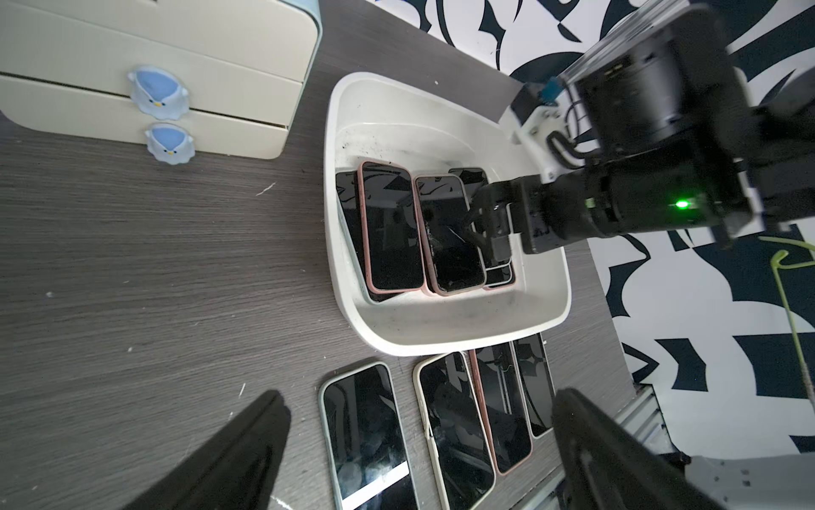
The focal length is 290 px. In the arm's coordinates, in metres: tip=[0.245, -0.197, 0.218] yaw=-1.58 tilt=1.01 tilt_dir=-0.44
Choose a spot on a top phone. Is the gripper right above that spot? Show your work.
Top phone: pixel (394, 270)
Where the gripper would land: (285, 388)
Gap right in the image ≈ 0.093 m
Gap up in the image ≈ 0.114 m
Image right, in the arm's axes = (cos(yaw), sin(yaw)) = (cos(-1.58), sin(-1.58)) = (-0.009, -1.000)
Image up, in the arm's axes = (-sin(yaw), cos(yaw)) = (1.000, -0.009)
Move = gap right · image right + gap up · image up = 0.093 · (-0.009, -1.000) + 0.114 · (1.000, -0.009) = (0.113, -0.094) m
New position = tip + move = (0.245, -0.197) + (0.113, -0.094) = (0.358, -0.291) m
Length of the move = √(0.113² + (-0.094)²) = 0.147 m
Lined up (within 0.02 m)? 0.147 ≥ 0.02, so no
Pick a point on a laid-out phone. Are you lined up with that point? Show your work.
Laid-out phone: pixel (372, 480)
Where the gripper would land: (285, 388)
Gap right in the image ≈ 0.088 m
Gap up in the image ≈ -0.073 m
Image right, in the arm's axes = (cos(yaw), sin(yaw)) = (cos(-1.58), sin(-1.58)) = (-0.009, -1.000)
Image up, in the arm's axes = (-sin(yaw), cos(yaw)) = (1.000, -0.009)
Move = gap right · image right + gap up · image up = 0.088 · (-0.009, -1.000) + (-0.073) · (1.000, -0.009) = (-0.074, -0.087) m
New position = tip + move = (0.245, -0.197) + (-0.074, -0.087) = (0.171, -0.284) m
Length of the move = √((-0.074)² + (-0.087)²) = 0.114 m
Lined up (within 0.02 m)? 0.114 ≥ 0.02, so no
